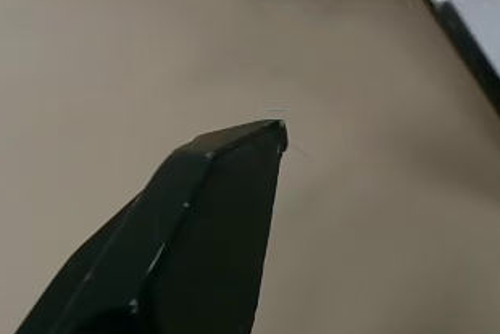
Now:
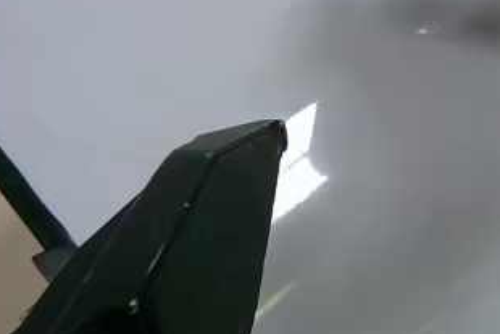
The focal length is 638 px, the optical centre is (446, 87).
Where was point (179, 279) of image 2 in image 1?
on the gripper
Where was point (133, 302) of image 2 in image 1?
on the gripper
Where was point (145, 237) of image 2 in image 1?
on the gripper
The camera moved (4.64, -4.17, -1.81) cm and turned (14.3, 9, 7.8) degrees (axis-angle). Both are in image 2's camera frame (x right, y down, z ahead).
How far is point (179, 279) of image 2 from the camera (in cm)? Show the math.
Same point in image 1: it moves with the camera, so can't triangulate
Depth ≈ 6.5 cm
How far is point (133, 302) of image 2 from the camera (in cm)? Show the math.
Same point in image 1: it moves with the camera, so can't triangulate
Depth ≈ 5.8 cm
